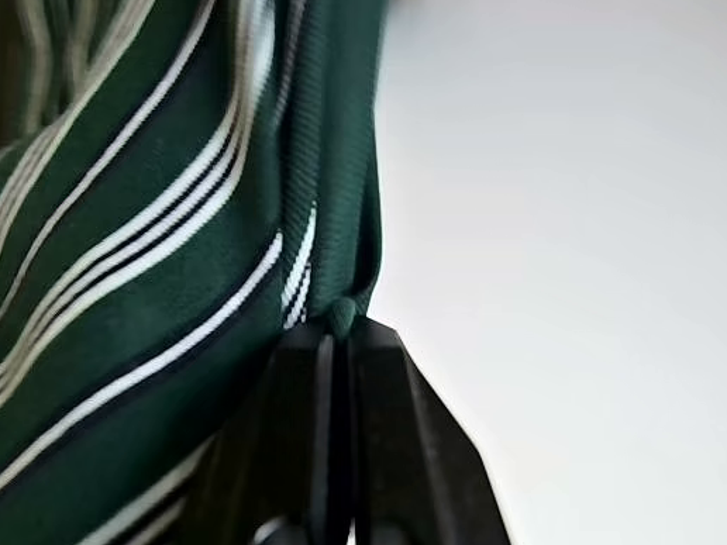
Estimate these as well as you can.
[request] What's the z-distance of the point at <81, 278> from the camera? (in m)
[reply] I'd say 0.091 m.
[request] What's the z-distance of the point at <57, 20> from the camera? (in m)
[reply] I'd say 0.160 m.
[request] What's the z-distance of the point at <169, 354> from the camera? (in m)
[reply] I'd say 0.084 m.
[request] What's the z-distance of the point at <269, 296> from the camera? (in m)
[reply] I'd say 0.092 m.
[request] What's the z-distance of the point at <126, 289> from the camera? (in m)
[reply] I'd say 0.087 m.
